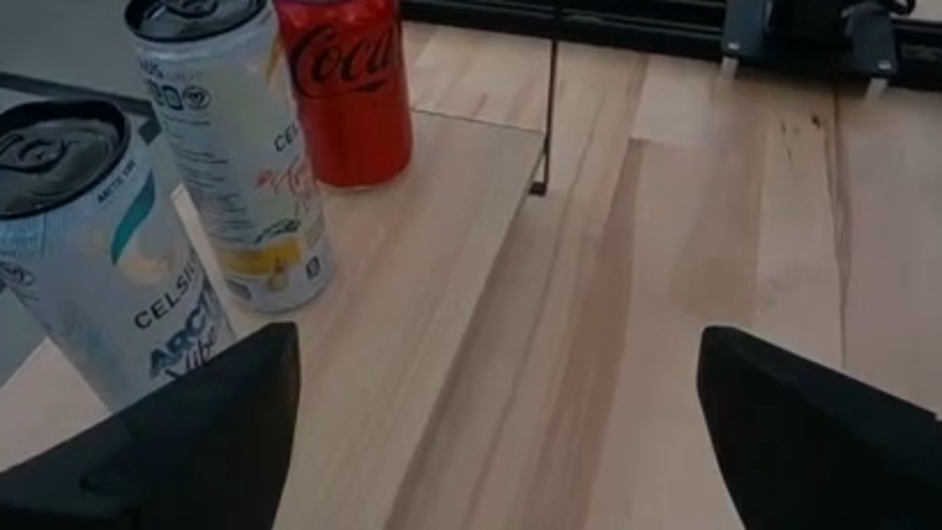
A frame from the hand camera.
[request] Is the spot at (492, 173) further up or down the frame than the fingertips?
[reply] up
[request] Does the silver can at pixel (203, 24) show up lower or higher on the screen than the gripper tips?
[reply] higher
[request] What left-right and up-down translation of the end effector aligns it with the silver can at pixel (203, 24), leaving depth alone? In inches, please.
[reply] left 4.0 inches, up 1.4 inches
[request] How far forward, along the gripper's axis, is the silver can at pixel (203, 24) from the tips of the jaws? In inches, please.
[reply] 7.4 inches
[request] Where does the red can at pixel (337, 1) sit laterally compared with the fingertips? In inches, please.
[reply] left 2.6 inches
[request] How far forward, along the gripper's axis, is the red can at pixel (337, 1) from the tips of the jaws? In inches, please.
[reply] 10.8 inches
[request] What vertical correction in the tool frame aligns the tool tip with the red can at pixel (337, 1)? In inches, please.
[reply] up 1.6 inches
